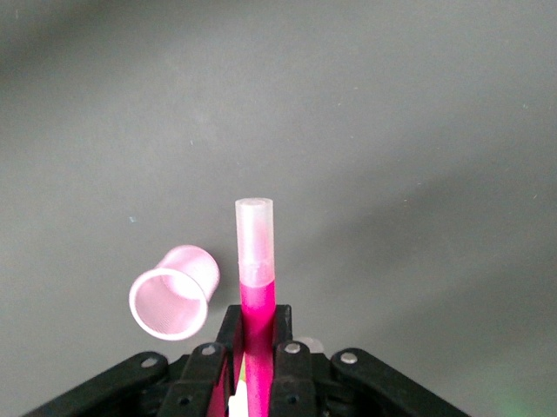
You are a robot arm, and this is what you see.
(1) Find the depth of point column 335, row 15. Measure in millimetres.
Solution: approx. 405 millimetres
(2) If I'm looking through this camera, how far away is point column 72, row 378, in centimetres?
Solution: approx. 53.0 centimetres
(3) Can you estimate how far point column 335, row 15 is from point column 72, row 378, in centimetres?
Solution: approx. 65.2 centimetres
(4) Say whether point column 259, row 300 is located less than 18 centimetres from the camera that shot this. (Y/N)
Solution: Y
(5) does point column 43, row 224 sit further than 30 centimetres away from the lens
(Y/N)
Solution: Y
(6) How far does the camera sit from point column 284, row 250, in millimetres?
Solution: approx. 475 millimetres
